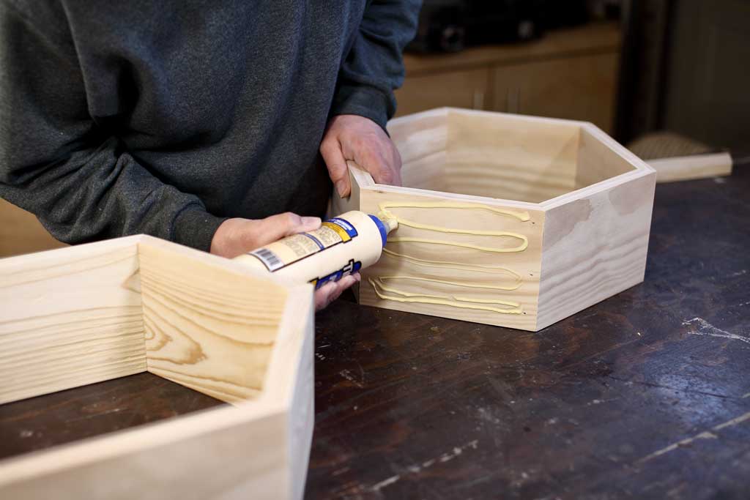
**Question:** Give me the depth of the glue bottle at (324, 249). Report lengths in feet. Use a full sentence.
**Answer:** From the viewpoint of this photo, the glue bottle at (324, 249) is 4.1 ft away.

**Question:** What is the distance between the camera and point (401, 329) in feet? Use a full sentence.
**Answer:** Measured from the camera, point (401, 329) is 4.4 ft away.

**Question:** What's the range from the camera to the hexagonal wooden box at (505, 219) in feet? Use a full sentence.
**Answer:** The depth of the hexagonal wooden box at (505, 219) is 4.3 ft.

**Question:** distance the glue bottle at (324, 249) and the hexagonal wooden box at (505, 219)
Report lengths in feet. Use a full sentence.
**Answer:** Going straight from the glue bottle at (324, 249) to the hexagonal wooden box at (505, 219) covers 0.7 ft.

